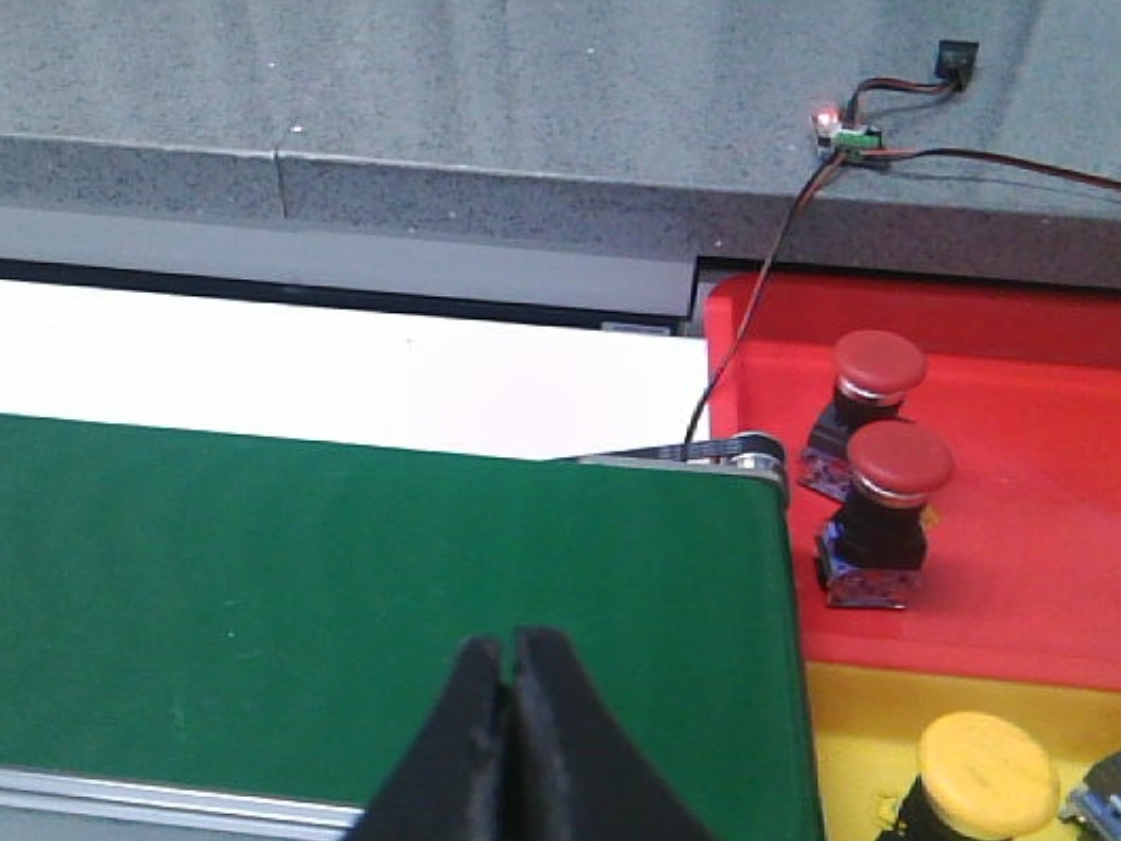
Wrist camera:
**Question:** Guess how far the red button at x=878, y=361 is from the lens. Measure in mm. Answer in JSON.
**Answer:** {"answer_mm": 438}

**Question:** 57 mm wide hole, the red button at x=878, y=361 pass or not
Answer in JSON.
**Answer:** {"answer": true}

**Question:** I'm curious how wide the yellow button at x=990, y=782 is. Measure in mm. Answer in JSON.
**Answer:** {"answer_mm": 37}

**Question:** What's nearer the camera in this picture, the red tray or the yellow button at x=990, y=782? Answer in JSON.
**Answer:** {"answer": "yellow button"}

